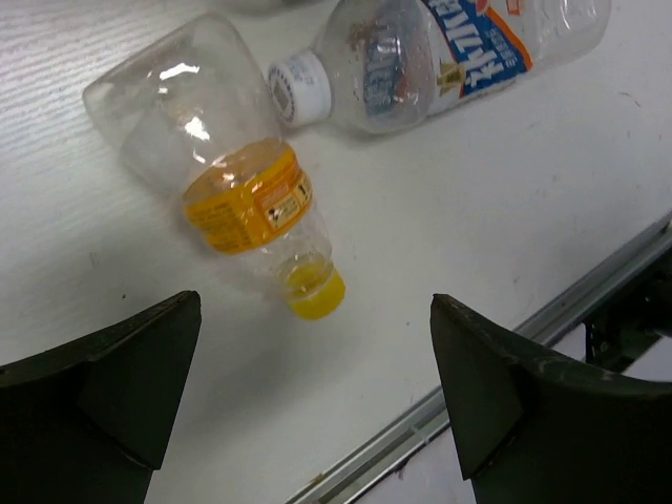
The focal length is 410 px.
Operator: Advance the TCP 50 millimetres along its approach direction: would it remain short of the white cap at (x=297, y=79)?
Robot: Yep
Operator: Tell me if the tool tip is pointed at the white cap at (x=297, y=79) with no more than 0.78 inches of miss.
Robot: Nope
